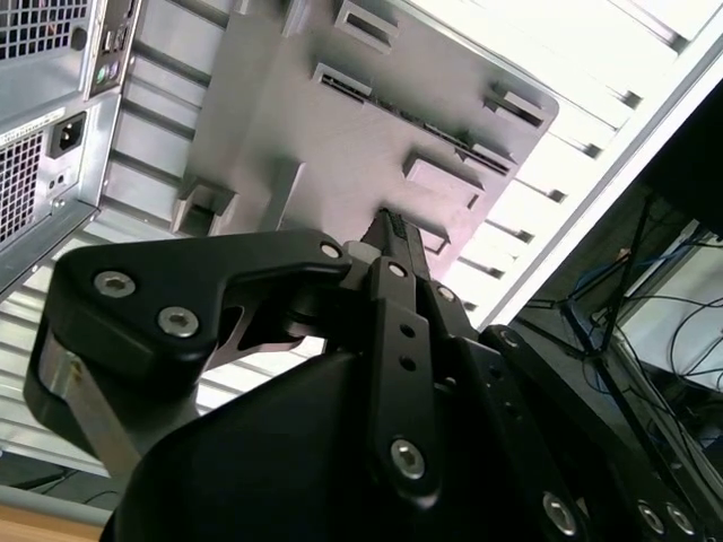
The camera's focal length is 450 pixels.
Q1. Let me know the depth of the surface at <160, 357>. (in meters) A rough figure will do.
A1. ~0.07 m

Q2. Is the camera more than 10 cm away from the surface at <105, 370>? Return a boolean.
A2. false

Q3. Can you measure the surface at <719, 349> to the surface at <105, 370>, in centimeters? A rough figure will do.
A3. ~172 cm

